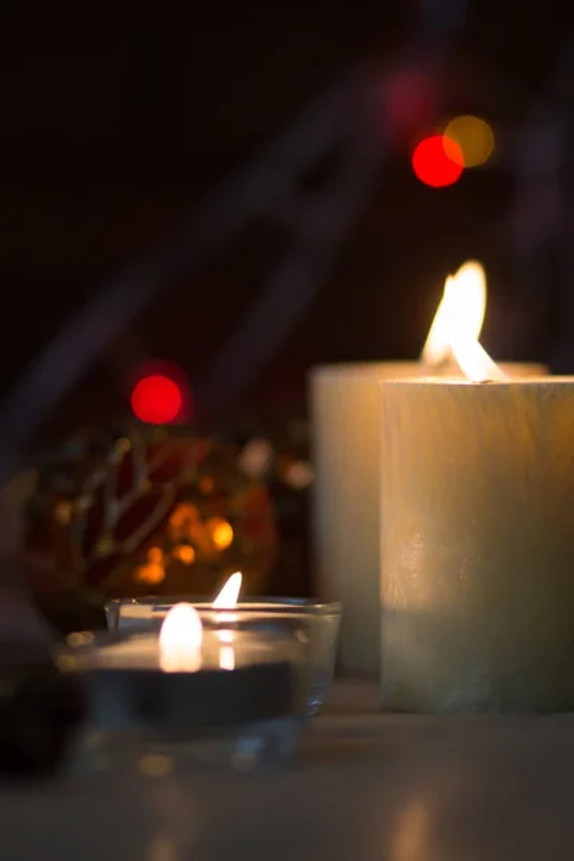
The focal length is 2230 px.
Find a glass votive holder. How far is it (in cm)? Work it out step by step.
Pixel: (187, 699)
Edges: (86, 705), (302, 696)
Size in the image = sqrt((302 - 86)^2 + (705 - 696)^2) = 216 px
Actual size: about 4.6 cm
Depth = focal length * actual size / size in the image = 2230 * 4.6 / 216 = 47.5 cm
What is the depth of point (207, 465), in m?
0.638
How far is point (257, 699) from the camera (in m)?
0.476
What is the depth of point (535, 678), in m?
0.540
